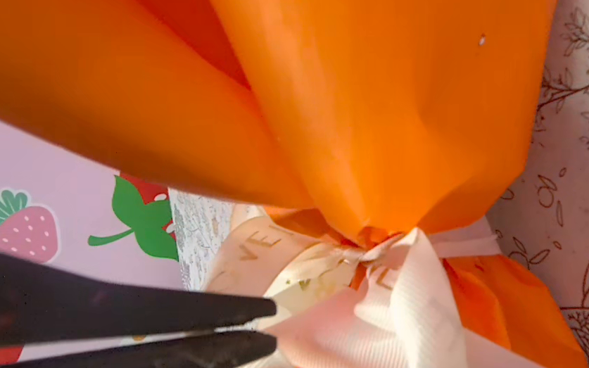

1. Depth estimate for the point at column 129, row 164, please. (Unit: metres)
0.106 metres
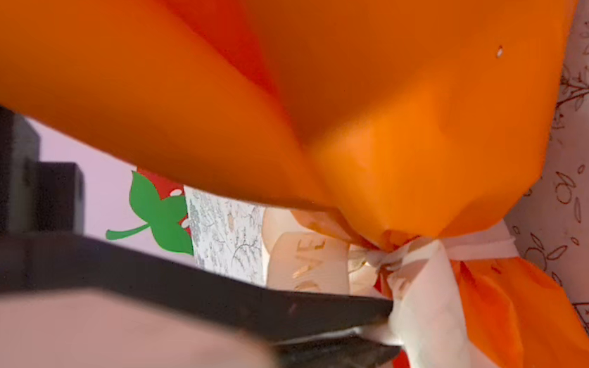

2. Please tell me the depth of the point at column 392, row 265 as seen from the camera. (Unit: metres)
0.121 metres
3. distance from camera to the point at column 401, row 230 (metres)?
0.111 metres
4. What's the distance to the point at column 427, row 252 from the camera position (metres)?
0.106 metres
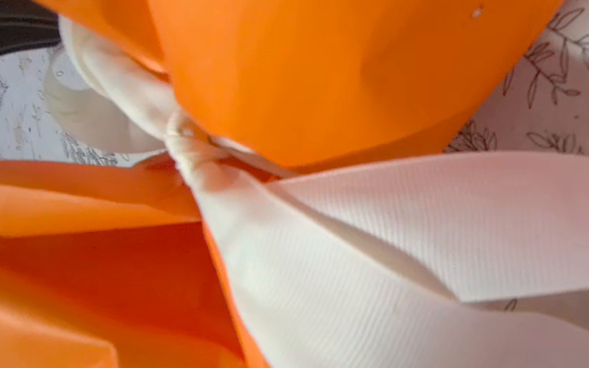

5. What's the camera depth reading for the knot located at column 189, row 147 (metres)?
0.098 metres
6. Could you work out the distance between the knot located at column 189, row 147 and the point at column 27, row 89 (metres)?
0.316 metres
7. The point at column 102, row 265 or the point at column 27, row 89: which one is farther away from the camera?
the point at column 27, row 89
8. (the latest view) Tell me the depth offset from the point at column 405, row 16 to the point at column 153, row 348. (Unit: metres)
0.033 metres
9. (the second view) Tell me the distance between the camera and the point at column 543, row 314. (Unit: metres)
0.121 metres
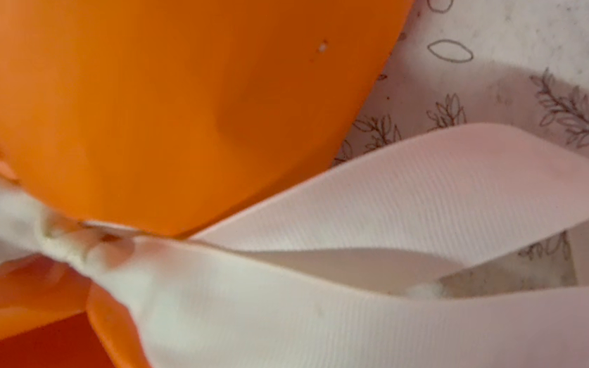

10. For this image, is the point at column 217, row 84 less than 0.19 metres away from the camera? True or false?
true
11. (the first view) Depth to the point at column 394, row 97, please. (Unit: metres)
0.097 metres
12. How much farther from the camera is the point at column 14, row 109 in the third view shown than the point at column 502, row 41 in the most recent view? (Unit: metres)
0.303 metres
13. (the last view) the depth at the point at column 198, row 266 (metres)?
0.094 metres
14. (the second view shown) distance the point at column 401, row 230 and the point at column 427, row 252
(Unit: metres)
0.008 metres
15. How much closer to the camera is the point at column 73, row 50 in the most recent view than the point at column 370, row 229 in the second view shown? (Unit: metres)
0.038 metres
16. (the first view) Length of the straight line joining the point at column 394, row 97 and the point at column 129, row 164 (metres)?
0.054 metres
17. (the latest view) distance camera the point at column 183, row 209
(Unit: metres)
0.097 metres
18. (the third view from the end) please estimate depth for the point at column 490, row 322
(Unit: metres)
0.110 metres
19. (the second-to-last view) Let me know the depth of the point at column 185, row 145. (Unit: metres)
0.098 metres
